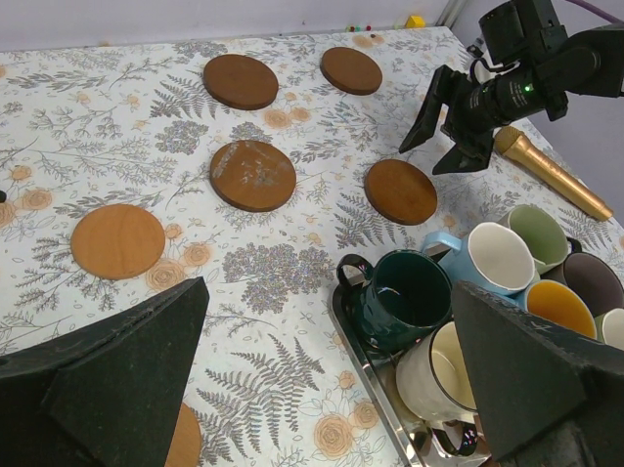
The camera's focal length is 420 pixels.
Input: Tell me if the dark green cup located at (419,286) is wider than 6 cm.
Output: Yes.
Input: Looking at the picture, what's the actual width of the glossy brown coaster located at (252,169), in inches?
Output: 4.2 in.
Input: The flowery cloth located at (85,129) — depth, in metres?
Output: 0.507 m.
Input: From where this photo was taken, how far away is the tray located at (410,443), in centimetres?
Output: 42.4 cm.
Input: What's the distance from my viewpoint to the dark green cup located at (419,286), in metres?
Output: 0.475 m.
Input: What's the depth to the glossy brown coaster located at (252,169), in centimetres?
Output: 53.8 cm.
